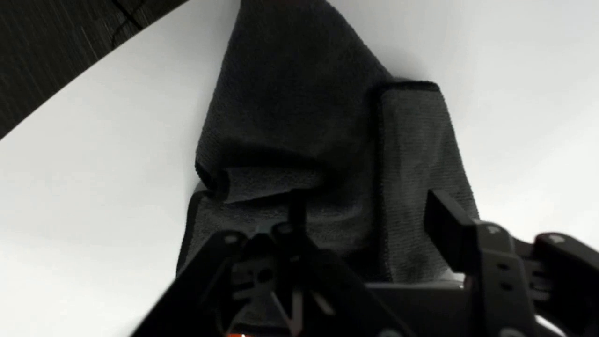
<question>Looking at this photo, what's the depth of the point at (387,151) (centimetres)? Reply in plain English.</question>
<answer>In camera coordinates, the point at (387,151) has a depth of 20 cm.</answer>
<question>Is it the point at (112,189) or the point at (16,96) that's farther from the camera? Reply in plain English.</question>
<answer>Measured from the camera, the farther of the point at (112,189) and the point at (16,96) is the point at (16,96).</answer>
<question>Which of the point at (227,256) and the towel near (299,84) is the camera farther from? Reply in plain English.</question>
<answer>Of the point at (227,256) and the towel near (299,84), the one with the larger depth is the towel near (299,84).</answer>
